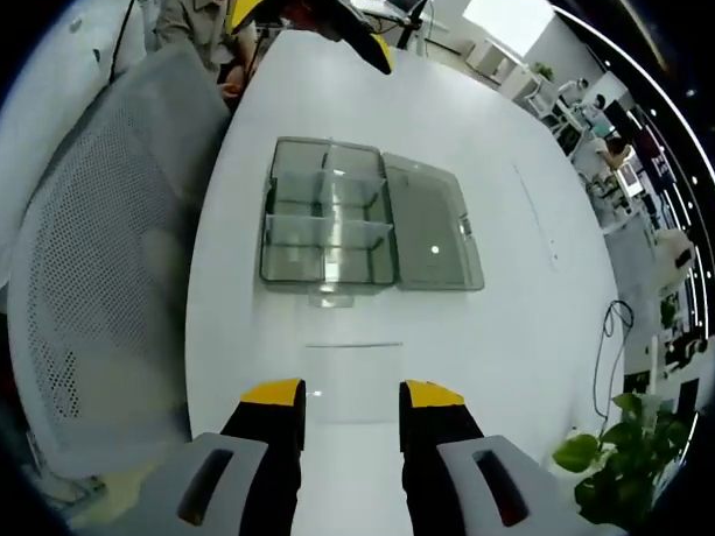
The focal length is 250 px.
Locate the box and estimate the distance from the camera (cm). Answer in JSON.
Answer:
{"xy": [327, 226], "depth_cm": 21.2}

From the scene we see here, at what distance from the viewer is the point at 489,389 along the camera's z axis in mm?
250

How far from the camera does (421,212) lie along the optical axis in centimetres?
27.3

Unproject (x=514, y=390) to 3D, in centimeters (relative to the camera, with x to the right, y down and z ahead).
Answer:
(21.9, 16.9, 26.0)

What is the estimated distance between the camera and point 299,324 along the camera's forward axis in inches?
8.66

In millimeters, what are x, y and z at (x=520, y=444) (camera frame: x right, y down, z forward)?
(244, 260, 234)

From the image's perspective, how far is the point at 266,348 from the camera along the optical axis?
204 mm

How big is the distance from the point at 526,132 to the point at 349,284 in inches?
33.45

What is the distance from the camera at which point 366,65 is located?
1.424 feet

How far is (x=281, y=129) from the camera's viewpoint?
294mm

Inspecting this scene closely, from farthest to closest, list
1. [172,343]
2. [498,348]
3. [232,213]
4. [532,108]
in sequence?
[532,108], [498,348], [232,213], [172,343]

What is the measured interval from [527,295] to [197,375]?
443 millimetres

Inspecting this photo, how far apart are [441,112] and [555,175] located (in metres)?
0.47

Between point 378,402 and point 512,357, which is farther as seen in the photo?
point 512,357

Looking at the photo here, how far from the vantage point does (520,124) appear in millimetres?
608

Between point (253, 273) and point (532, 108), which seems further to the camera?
point (532, 108)

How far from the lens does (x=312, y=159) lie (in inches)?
10.34

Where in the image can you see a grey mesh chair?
(97, 315)

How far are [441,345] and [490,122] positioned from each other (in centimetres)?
59.1
